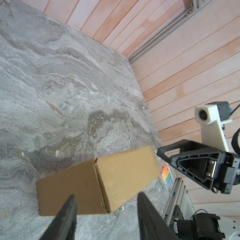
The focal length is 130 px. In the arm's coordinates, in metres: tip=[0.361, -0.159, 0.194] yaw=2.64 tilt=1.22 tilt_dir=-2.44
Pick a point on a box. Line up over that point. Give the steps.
Box: pixel (95, 182)
Spot straight below the gripper: (22, 211)
Error right in the image: about 0.016 m
Error up in the image: about 0.017 m
Image right, in the arm's axes = (cos(yaw), sin(yaw)) = (cos(2.64), sin(2.64)) = (-0.877, 0.481)
Image up, in the arm's axes = (-sin(yaw), cos(yaw)) = (-0.481, -0.877)
Move = error right * image right + error up * image up = 0.016 * (-0.877, 0.481) + 0.017 * (-0.481, -0.877) = (-0.022, -0.007) m
Goal = tip + move = (0.361, -0.159) + (-0.022, -0.007) = (0.339, -0.166) m
Distance to move = sqrt((-0.022)^2 + (-0.007)^2) = 0.023 m
Lined up already (within 0.02 m)? 0.023 >= 0.02, so no
